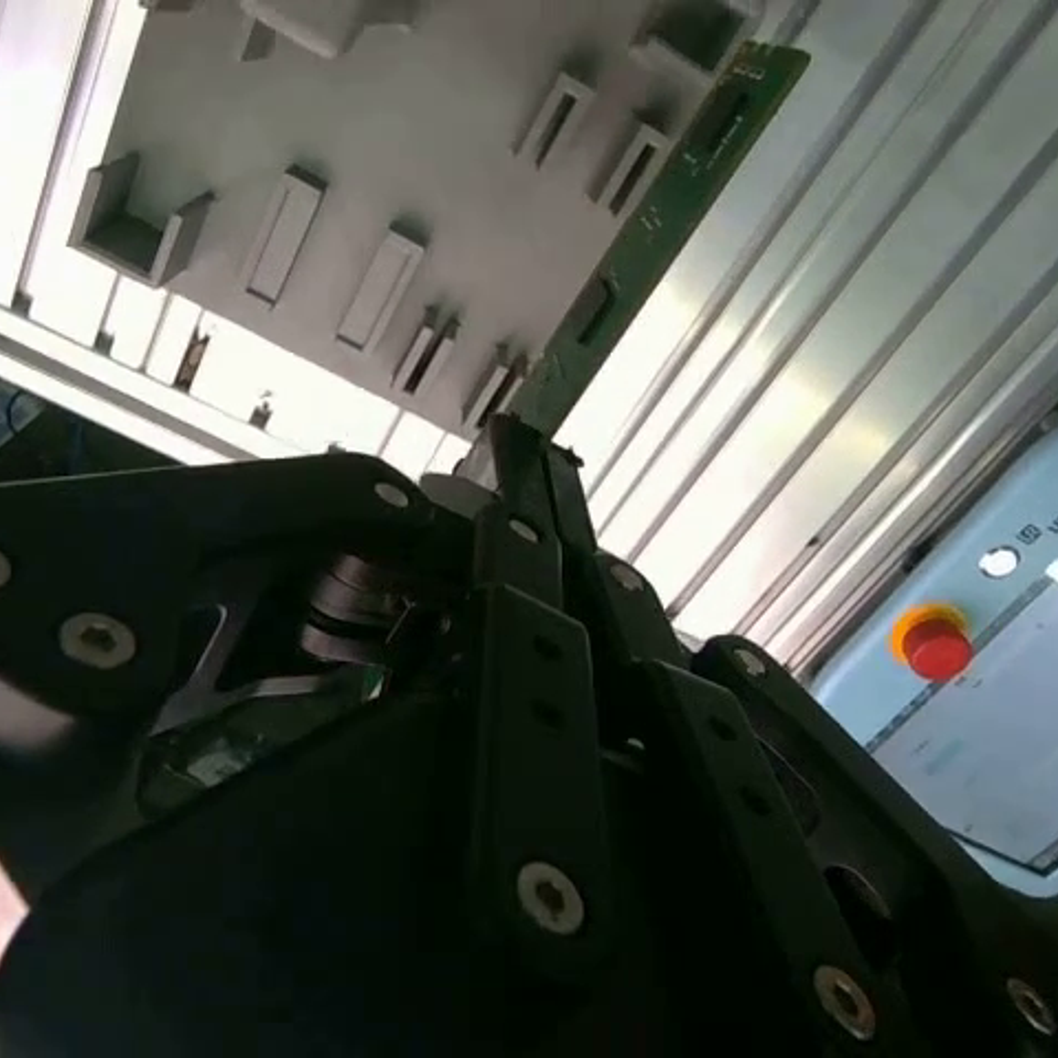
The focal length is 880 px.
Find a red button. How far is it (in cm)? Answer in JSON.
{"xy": [937, 649], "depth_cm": 41.4}
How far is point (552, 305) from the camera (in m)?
0.384
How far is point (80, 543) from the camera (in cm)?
8.3
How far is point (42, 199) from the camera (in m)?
0.377
